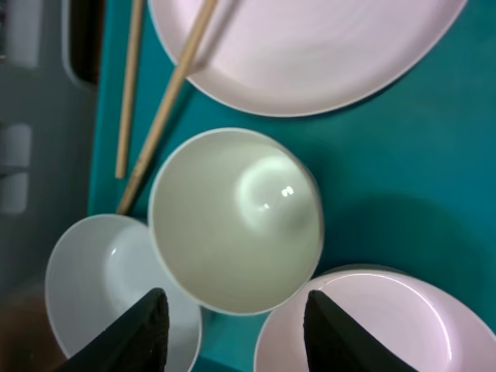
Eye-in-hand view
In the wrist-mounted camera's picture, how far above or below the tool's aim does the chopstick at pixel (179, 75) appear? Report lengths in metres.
0.047 metres up
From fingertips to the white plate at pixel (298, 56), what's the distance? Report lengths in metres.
0.159 metres
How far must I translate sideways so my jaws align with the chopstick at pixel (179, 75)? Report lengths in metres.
0.035 metres left
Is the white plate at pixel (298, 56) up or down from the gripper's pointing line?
up
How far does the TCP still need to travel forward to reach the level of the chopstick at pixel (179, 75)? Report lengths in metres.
0.141 metres
